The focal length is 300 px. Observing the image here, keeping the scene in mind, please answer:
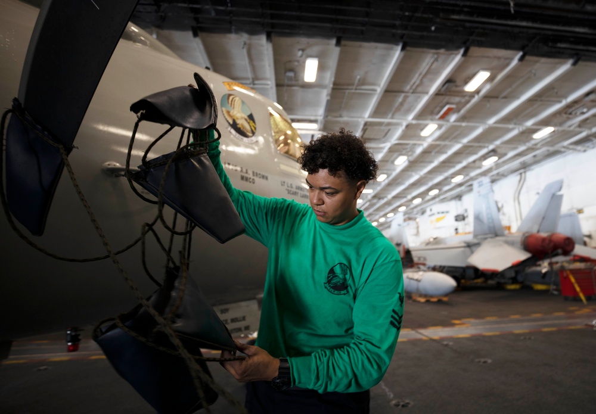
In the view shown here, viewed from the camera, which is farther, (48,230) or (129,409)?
(129,409)

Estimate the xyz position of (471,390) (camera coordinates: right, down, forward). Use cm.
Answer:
(183, 193, 316)

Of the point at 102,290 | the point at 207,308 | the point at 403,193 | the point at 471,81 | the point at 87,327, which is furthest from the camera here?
the point at 403,193

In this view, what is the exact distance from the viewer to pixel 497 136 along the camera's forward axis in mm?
14492

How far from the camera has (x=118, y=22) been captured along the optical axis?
921mm

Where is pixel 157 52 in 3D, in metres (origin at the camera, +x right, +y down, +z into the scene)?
(-1.01, -1.11, 2.17)

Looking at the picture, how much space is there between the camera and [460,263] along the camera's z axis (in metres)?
13.2

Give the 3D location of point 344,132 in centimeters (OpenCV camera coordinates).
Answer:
(25, -40, 160)

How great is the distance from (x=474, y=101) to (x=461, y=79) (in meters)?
1.58

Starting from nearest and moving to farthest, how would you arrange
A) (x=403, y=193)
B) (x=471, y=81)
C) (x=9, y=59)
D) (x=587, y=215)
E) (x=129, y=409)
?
(x=9, y=59), (x=129, y=409), (x=471, y=81), (x=587, y=215), (x=403, y=193)

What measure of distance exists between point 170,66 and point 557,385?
4774 mm

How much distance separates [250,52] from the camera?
7.77m

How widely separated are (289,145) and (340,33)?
5.09m

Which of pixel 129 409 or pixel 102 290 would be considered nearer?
pixel 102 290

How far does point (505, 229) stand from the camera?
60.3ft

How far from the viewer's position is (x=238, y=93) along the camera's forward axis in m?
2.77

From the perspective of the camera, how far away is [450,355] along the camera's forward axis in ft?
14.2

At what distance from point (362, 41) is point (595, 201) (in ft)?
50.9

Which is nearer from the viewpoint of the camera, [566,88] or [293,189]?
[293,189]

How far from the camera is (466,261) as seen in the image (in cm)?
1317

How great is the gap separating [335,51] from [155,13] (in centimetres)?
409

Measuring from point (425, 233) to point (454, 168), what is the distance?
1377cm

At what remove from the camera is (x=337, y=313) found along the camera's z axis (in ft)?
4.65
